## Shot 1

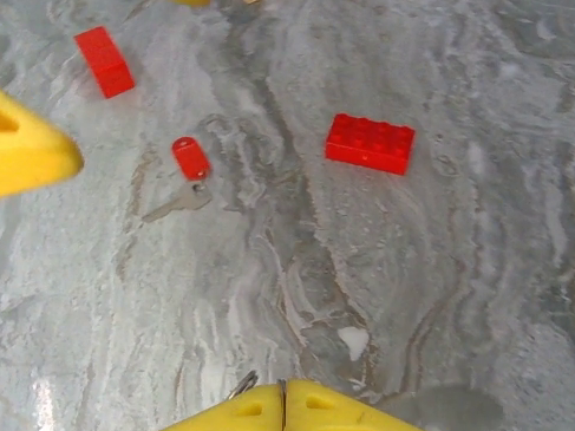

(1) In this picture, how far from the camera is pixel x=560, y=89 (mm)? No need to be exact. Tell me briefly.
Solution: Maybe 404 mm.
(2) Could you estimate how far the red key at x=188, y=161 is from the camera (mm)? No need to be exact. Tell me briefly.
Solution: Approximately 368 mm.
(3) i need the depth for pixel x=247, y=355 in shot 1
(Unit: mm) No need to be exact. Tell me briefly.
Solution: Looks like 287 mm.
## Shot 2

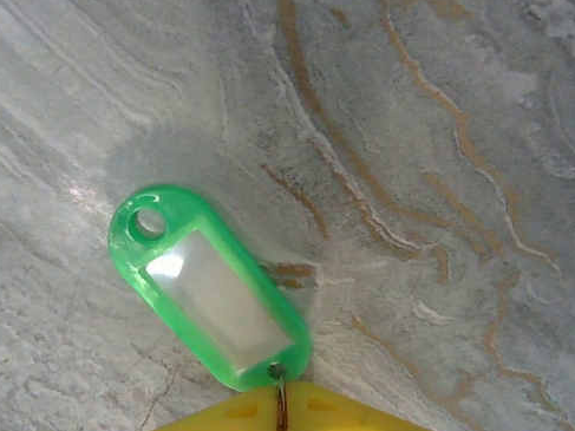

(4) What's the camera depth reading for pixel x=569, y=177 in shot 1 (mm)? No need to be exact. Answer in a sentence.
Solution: It's 353 mm away.
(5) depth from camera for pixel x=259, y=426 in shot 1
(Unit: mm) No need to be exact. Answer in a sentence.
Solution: Its depth is about 71 mm.
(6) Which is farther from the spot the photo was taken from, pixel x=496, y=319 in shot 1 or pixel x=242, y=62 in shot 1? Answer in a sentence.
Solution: That would be pixel x=242, y=62 in shot 1.
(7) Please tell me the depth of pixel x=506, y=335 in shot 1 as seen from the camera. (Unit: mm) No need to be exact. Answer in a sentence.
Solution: I'd estimate 289 mm.
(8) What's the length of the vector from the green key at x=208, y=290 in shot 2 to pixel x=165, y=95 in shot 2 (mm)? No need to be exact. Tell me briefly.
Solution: Best guess: 37 mm.
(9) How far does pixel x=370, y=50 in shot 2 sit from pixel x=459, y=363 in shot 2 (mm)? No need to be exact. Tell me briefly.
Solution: ~66 mm
